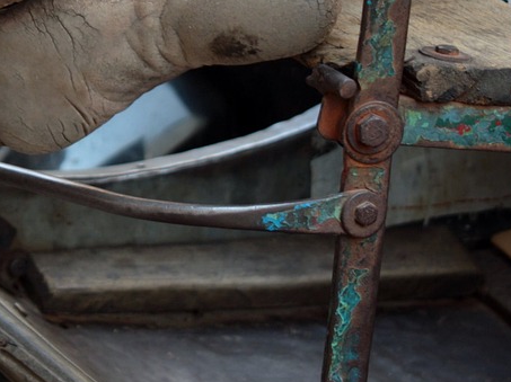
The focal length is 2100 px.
Pick the nearer of the metal rod at (37, 181) and the wooden plank at (239, 275). Answer in a sentence.
The metal rod sits closer.

Work out how far the spot at (440, 212) is from the camera's viewpoint. Give it in meters. Tell me briefly.
About 1.56 m from the camera.

Guess how far the spot at (468, 218) is from the lens. Give it in meters. Answer in a sentence.
It's about 1.59 m away.

